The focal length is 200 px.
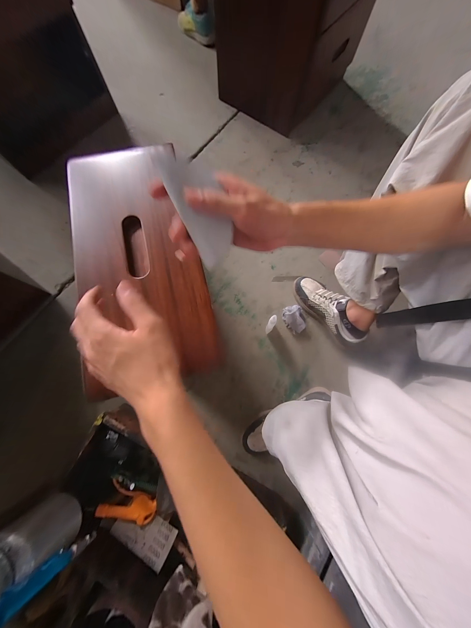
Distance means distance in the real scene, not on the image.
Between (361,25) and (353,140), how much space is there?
0.30 metres

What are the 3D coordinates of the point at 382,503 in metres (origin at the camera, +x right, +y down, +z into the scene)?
(0.084, 0.108, 0.115)

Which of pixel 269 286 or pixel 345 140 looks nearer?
pixel 269 286

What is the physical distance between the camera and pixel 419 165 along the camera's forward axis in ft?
0.99

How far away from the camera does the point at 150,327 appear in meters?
0.20

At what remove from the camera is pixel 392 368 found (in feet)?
1.59

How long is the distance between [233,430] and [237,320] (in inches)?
12.59

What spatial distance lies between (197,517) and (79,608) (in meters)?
0.53

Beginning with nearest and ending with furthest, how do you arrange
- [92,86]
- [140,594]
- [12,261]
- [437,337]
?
[437,337] < [140,594] < [12,261] < [92,86]

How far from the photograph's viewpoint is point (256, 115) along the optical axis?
95.1 centimetres

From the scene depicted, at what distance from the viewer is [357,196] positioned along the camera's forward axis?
782 mm

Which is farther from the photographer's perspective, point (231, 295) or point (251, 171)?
point (251, 171)

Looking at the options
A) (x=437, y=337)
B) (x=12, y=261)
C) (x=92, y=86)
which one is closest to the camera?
(x=437, y=337)

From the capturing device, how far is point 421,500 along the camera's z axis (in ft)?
0.34

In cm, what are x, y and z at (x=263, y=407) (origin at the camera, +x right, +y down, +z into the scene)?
(8.2, 27.7, 59.5)

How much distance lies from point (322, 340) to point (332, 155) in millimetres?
762

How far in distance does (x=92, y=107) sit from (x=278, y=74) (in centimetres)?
77.8

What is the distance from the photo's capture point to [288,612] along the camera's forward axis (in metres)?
0.12

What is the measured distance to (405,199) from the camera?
25.5cm

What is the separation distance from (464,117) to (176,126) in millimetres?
1118

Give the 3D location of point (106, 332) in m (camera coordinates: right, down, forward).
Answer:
(-0.126, 0.018, 0.197)

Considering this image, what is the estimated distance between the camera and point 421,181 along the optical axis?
30.2 cm
